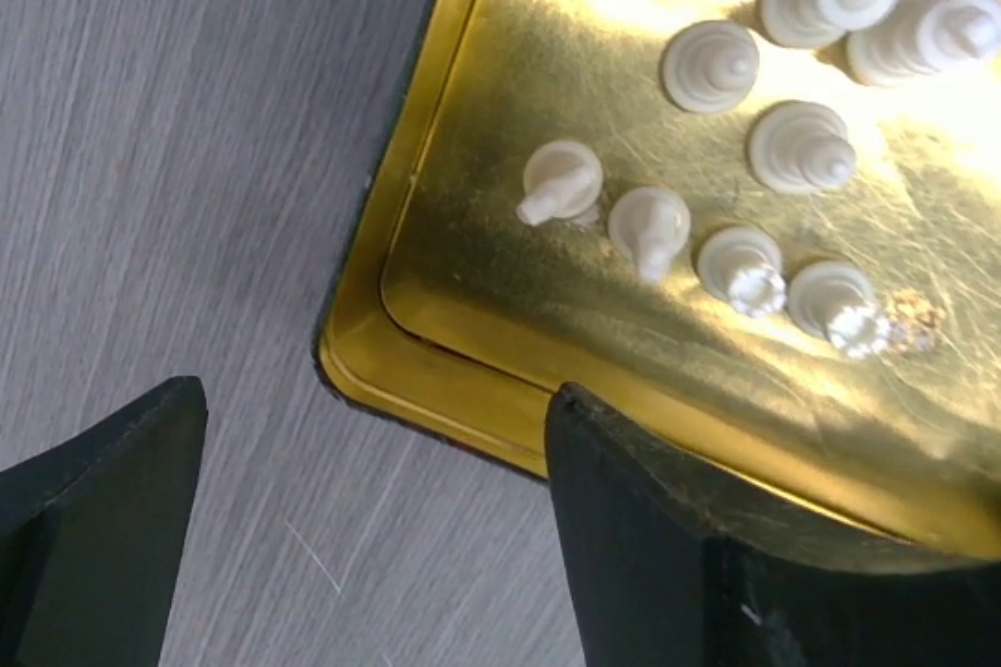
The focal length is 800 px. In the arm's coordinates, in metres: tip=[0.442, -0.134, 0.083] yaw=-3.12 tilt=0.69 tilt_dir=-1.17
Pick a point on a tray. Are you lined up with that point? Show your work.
Tray: pixel (972, 443)
Spot straight below the gripper: (443, 313)
Offset right in the picture ~ 0.125 m
Offset up in the picture ~ -0.024 m
Picture right, in the arm's axes = (cos(yaw), sin(yaw)) = (cos(-3.12), sin(-3.12)) = (-1.000, -0.022)
Picture up, in the arm's axes = (-sin(yaw), cos(yaw)) = (0.022, -1.000)
Move = offset right * picture right + offset up * picture up = 0.125 * (-1.000, -0.022) + (-0.024) * (0.022, -1.000) = (-0.126, 0.021) m
Goal = tip + move = (0.442, -0.134) + (-0.126, 0.021) = (0.316, -0.113) m
Distance to move = sqrt((-0.126)**2 + 0.021**2) = 0.128 m
Lined up (within 0.02 m)? 0.128 >= 0.02, so no
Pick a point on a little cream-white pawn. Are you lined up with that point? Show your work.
Little cream-white pawn: pixel (646, 222)
Spot straight below the gripper: (443, 313)
Offset right in the picture ~ 0.048 m
Offset up in the picture ~ 0.028 m
Picture right, in the arm's axes = (cos(yaw), sin(yaw)) = (cos(-3.12), sin(-3.12)) = (-1.000, -0.022)
Picture up, in the arm's axes = (-sin(yaw), cos(yaw)) = (0.022, -1.000)
Move = offset right * picture right + offset up * picture up = 0.048 * (-1.000, -0.022) + 0.028 * (0.022, -1.000) = (-0.047, -0.029) m
Goal = tip + move = (0.442, -0.134) + (-0.047, -0.029) = (0.395, -0.163) m
Distance to move = sqrt((-0.047)**2 + (-0.029)**2) = 0.055 m
Lined up (within 0.02 m)? 0.055 >= 0.02, so no
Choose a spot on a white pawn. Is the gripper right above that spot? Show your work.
White pawn: pixel (799, 142)
Spot straight below the gripper: (443, 313)
Offset right in the picture ~ 0.077 m
Offset up in the picture ~ 0.045 m
Picture right, in the arm's axes = (cos(yaw), sin(yaw)) = (cos(-3.12), sin(-3.12)) = (-1.000, -0.022)
Picture up, in the arm's axes = (-sin(yaw), cos(yaw)) = (0.022, -1.000)
Move = offset right * picture right + offset up * picture up = 0.077 * (-1.000, -0.022) + 0.045 * (0.022, -1.000) = (-0.076, -0.047) m
Goal = tip + move = (0.442, -0.134) + (-0.076, -0.047) = (0.366, -0.181) m
Distance to move = sqrt((-0.076)**2 + (-0.047)**2) = 0.089 m
Lined up (within 0.02 m)? 0.089 >= 0.02, so no
